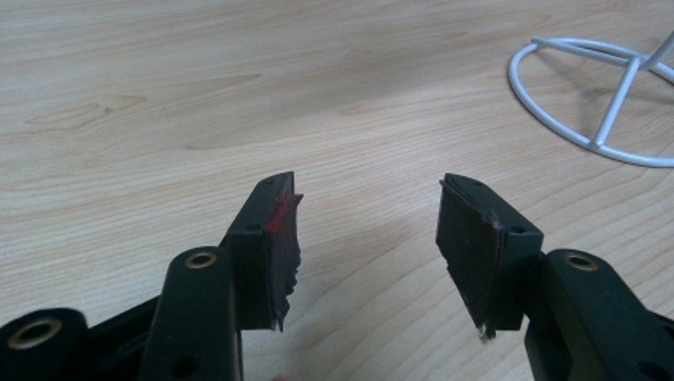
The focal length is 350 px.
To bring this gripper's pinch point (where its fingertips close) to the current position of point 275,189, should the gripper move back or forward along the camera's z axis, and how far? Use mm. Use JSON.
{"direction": "back", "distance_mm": 18}

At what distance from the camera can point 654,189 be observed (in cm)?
19.2

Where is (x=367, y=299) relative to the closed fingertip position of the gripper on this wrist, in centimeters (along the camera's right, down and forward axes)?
(0.3, 4.3, 3.2)

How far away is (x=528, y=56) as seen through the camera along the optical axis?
26.9 cm

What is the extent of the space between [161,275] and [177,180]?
0.167 feet

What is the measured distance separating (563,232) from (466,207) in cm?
11.6

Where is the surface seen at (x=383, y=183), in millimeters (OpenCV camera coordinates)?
(25, -4, 182)

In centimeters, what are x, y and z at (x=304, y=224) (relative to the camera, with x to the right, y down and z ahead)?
(-1.5, 1.6, 16.3)

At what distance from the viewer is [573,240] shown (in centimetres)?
16.7

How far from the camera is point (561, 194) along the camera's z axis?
0.608ft

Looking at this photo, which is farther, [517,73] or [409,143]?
[517,73]

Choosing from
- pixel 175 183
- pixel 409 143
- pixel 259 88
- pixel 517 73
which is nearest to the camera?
pixel 175 183

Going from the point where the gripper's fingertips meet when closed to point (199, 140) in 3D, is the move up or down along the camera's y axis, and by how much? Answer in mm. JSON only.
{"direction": "up", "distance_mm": 30}

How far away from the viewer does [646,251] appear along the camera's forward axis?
0.167m

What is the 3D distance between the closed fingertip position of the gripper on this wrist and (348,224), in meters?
0.055

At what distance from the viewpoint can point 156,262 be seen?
147 mm

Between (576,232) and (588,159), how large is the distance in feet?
0.195

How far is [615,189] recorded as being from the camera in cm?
19.0

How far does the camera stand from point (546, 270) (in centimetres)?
7.0

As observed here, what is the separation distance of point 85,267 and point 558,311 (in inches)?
6.59

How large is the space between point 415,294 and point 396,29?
22.2 cm

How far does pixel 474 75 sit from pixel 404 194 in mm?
128

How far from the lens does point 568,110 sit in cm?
23.1

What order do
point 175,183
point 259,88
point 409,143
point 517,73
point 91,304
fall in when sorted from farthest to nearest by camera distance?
point 517,73
point 259,88
point 409,143
point 175,183
point 91,304

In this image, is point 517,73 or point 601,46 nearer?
point 517,73

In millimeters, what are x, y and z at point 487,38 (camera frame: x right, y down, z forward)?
(123, -125, 281)

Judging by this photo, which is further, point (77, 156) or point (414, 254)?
point (77, 156)
